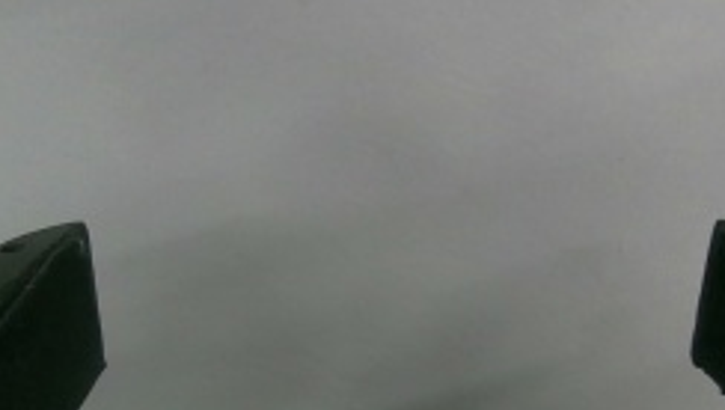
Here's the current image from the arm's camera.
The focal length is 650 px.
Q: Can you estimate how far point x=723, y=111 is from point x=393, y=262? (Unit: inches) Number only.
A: 3.4
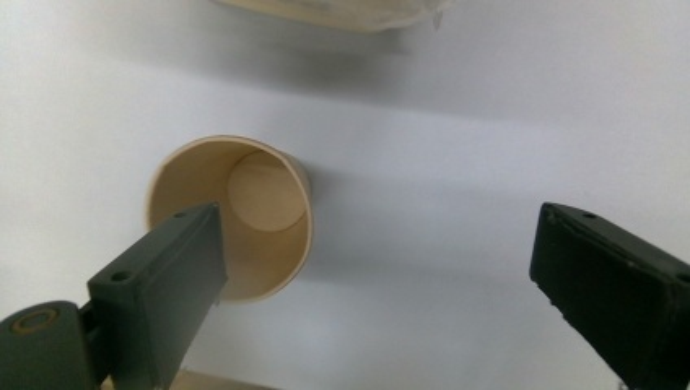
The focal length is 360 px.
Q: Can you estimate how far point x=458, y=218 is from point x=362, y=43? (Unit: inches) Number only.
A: 4.9
